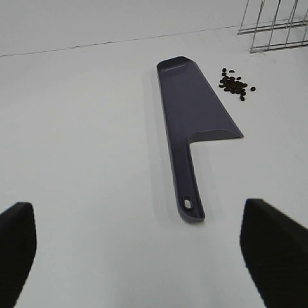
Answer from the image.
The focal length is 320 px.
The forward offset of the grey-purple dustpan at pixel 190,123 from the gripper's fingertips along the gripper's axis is 378 millimeters.
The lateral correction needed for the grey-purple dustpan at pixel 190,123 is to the right.
